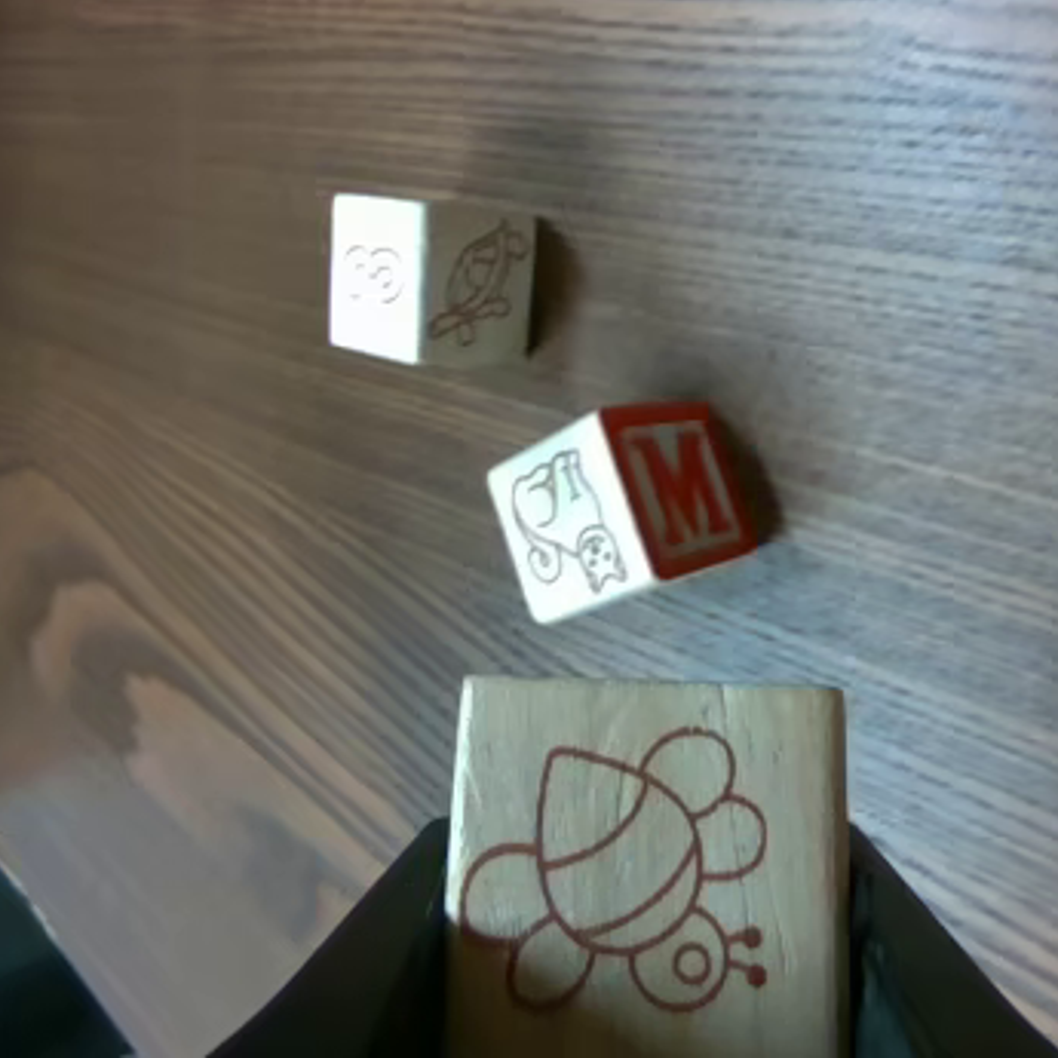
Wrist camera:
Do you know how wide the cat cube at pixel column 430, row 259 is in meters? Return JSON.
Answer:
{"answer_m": 0.04}
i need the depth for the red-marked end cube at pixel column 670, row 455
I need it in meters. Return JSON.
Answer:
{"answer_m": 0.17}
